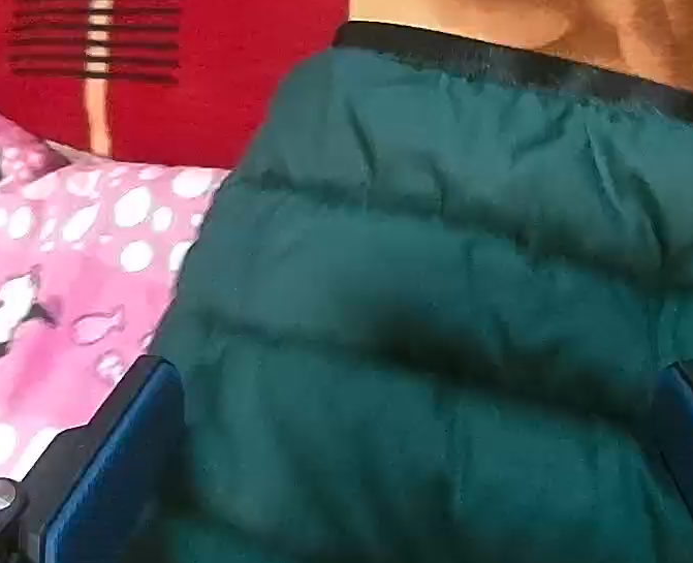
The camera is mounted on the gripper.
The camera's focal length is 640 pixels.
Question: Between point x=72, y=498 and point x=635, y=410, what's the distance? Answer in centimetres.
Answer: Roughly 10 cm in a straight line.

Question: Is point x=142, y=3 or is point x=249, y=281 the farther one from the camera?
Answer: Point x=142, y=3 is farther.

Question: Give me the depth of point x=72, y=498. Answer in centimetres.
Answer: It's about 8 cm away.

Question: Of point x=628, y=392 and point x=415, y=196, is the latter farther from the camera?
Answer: yes

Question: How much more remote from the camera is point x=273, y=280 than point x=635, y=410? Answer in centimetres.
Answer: 2 cm, approximately.

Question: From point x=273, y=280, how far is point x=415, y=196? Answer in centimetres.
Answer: About 4 cm, straight-line.

